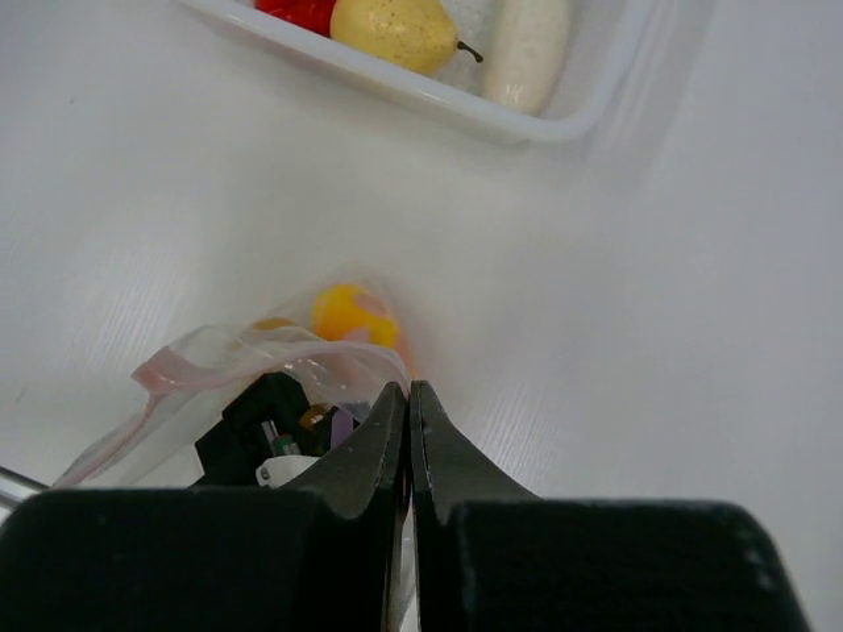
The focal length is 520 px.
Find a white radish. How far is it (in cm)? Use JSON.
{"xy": [524, 59], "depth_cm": 35.8}
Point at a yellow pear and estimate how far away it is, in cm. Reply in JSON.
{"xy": [411, 33], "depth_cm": 33.9}
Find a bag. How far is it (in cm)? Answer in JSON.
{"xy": [186, 415], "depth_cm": 38.3}
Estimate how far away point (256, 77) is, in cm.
40.9
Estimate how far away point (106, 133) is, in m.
0.400
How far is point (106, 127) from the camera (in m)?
0.401
